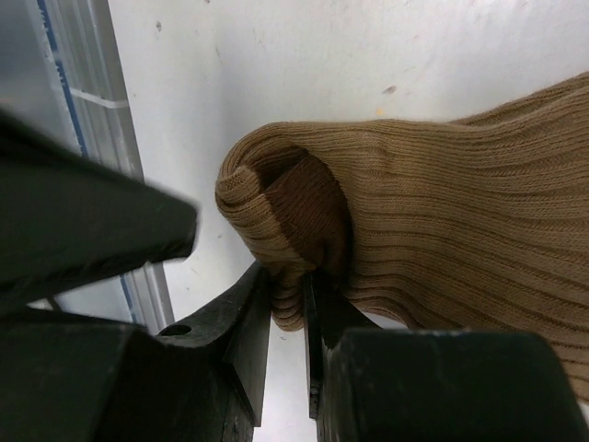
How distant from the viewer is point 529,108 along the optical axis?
0.264 ft

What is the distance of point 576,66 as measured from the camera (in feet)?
0.242

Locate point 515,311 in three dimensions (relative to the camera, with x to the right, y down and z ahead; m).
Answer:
(0.055, 0.024, 0.091)

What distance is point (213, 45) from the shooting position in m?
0.144

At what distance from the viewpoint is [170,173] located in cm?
20.7

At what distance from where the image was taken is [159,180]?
0.221 m

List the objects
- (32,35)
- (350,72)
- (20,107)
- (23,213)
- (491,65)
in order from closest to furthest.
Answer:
1. (23,213)
2. (491,65)
3. (350,72)
4. (32,35)
5. (20,107)

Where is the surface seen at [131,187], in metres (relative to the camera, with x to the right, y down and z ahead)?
(-0.036, -0.007, 0.076)

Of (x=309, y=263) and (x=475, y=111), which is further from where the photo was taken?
(x=309, y=263)

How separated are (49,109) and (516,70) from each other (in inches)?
12.89

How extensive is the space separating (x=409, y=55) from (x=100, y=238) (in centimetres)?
8.5

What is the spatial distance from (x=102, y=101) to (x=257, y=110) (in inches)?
5.60

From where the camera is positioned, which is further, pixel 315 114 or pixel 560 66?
pixel 315 114

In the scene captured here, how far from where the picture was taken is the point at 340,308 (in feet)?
0.298

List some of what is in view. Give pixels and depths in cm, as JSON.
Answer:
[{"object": "folded tan sock", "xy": [442, 213], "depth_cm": 9.9}]

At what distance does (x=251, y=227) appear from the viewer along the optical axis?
0.361 ft

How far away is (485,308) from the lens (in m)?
0.097

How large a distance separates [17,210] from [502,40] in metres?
0.103
